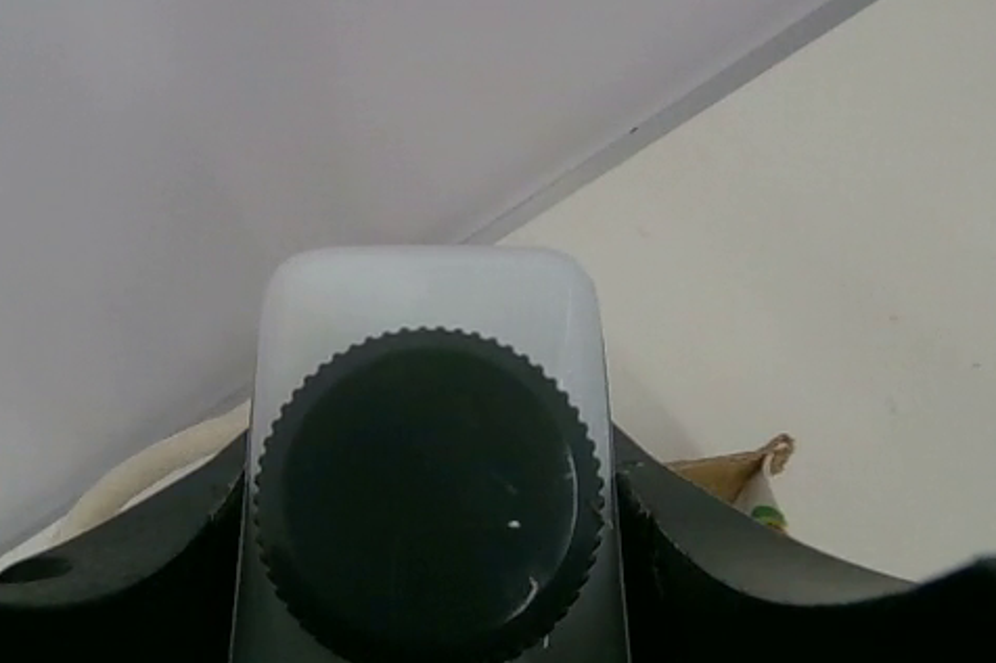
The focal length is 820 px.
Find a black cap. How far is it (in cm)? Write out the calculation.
Position in the image: (425, 509)
Edges: (273, 582), (583, 427)
Size in pixels = √((583 − 273)² + (582 − 427)²) = 347 px
True size ≈ 3.5 cm
Depth = focal length × true size / size in pixels = 820 × 3.5 / 347 = 8.3 cm
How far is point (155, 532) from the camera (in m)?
0.086
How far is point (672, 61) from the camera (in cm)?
49.5
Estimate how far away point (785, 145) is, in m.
0.486
